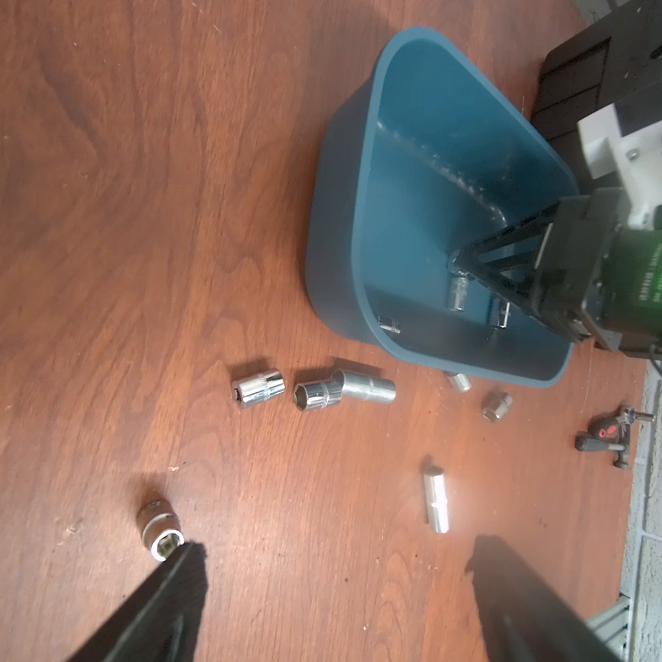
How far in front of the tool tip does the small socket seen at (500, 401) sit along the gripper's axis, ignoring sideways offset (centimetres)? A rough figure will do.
Estimated 23 cm.
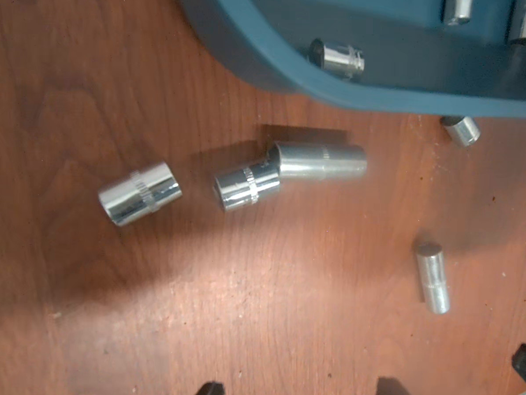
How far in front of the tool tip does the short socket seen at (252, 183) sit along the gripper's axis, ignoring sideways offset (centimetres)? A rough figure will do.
Estimated 5 cm.
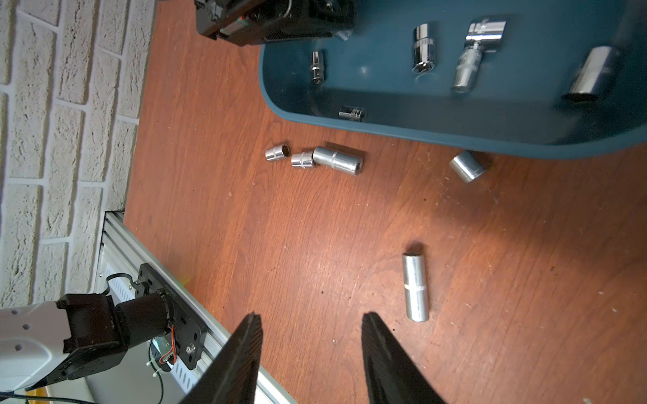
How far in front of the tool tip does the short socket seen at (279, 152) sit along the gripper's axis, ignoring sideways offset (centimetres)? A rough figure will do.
Estimated 18 cm.
